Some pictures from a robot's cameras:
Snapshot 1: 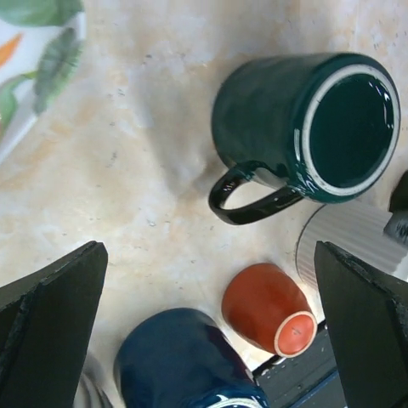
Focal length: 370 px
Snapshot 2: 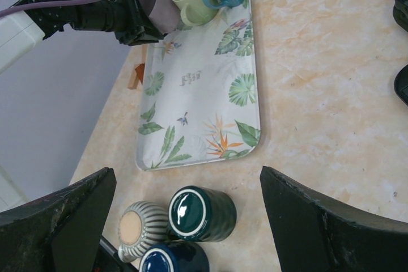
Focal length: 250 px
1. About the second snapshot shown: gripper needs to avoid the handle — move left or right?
Right.
